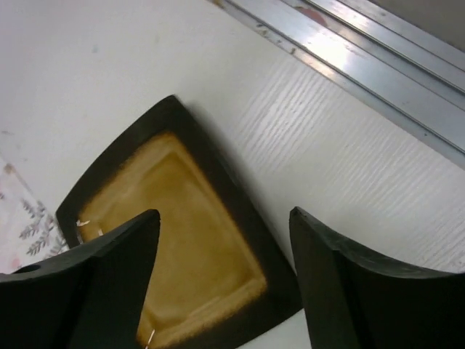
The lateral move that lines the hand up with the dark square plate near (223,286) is 0.4 centimeters to the left.
